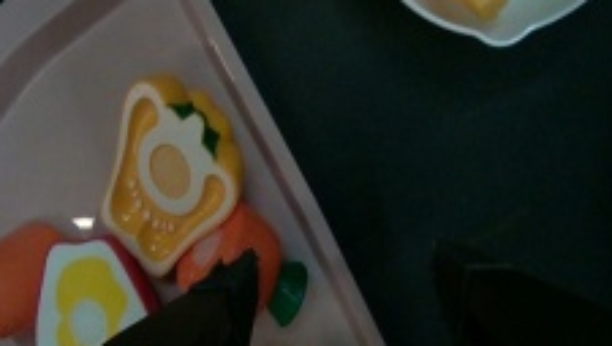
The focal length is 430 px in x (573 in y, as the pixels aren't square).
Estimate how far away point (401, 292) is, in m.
0.19
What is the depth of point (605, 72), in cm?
17.4
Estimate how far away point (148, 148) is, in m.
0.15
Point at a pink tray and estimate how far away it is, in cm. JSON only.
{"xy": [265, 153], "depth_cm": 17.7}
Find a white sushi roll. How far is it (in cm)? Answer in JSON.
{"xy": [85, 309], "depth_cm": 17.1}
